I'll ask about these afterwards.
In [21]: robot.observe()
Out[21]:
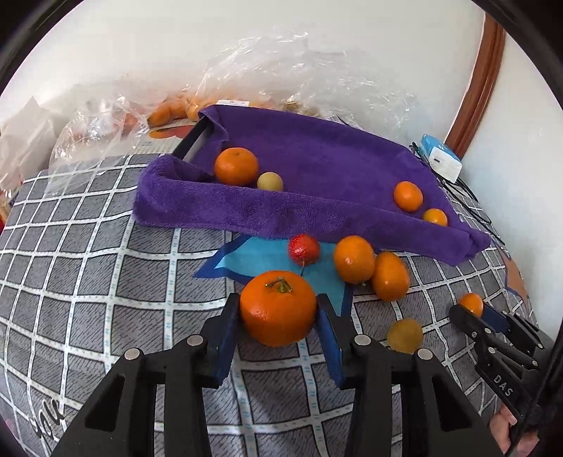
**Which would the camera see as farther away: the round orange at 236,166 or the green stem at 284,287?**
The round orange.

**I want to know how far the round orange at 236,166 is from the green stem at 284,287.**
12 cm.

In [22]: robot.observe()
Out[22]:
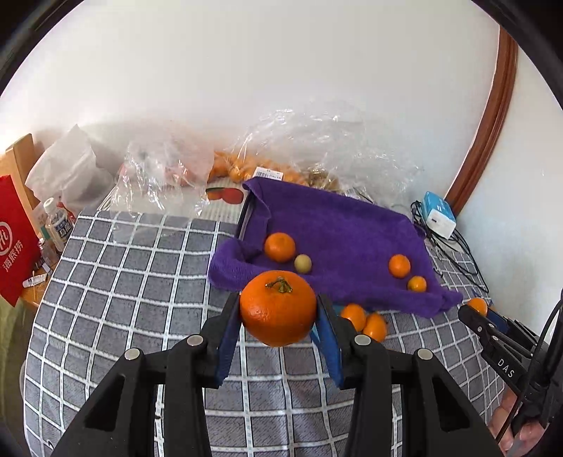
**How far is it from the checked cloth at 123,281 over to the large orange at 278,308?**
23 cm.

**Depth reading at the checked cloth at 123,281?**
22 cm.

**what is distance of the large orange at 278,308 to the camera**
10 cm.

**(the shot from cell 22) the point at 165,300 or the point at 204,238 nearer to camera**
The point at 165,300.

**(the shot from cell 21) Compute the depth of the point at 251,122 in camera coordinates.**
27 cm.

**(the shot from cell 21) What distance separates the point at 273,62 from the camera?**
29 cm.

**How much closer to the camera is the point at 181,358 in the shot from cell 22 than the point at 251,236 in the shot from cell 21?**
10 cm.

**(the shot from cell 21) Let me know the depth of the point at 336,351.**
7 cm.

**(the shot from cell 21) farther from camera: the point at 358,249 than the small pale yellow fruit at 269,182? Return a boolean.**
False

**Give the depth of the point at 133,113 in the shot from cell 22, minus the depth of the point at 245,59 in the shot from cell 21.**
9 cm.

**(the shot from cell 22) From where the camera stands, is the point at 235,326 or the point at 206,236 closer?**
The point at 235,326.

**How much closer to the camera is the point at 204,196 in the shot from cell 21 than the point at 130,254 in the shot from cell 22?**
10 cm.

